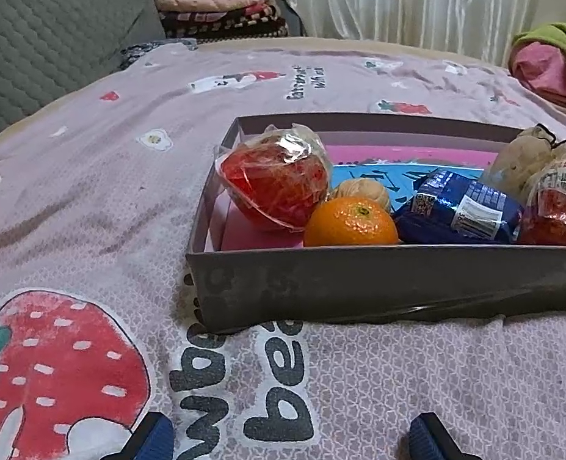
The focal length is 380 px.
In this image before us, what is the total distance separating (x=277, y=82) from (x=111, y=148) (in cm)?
31.5

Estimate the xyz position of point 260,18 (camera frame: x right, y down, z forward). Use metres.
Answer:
(-0.119, -1.097, 1.714)

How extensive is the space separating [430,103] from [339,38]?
2324 millimetres

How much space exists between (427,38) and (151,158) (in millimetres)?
2797

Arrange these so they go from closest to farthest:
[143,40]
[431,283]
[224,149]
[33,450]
[33,450] → [431,283] → [224,149] → [143,40]

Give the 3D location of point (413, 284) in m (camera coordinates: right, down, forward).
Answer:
(0.049, 0.019, 0.136)

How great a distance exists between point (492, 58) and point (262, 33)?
1.915 meters

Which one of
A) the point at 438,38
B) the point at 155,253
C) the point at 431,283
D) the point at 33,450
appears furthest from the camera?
the point at 438,38

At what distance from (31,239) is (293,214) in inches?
7.40

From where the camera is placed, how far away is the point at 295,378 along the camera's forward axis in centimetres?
12.3

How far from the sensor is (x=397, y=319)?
0.462ft

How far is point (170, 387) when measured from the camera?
0.115 meters

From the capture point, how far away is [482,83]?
674mm

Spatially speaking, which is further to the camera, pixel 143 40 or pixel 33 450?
pixel 143 40

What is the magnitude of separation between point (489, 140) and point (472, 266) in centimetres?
26.1

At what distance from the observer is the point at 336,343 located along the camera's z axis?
5.23 inches

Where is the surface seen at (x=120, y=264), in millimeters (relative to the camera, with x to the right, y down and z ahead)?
(-88, 16, 191)

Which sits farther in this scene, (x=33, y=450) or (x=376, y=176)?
(x=376, y=176)

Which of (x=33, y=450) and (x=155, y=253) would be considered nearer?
(x=33, y=450)

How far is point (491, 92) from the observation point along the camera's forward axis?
0.612 m

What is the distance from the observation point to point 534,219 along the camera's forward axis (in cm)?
15.8

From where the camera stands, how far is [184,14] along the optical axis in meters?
1.627

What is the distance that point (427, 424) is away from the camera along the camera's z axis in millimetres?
92
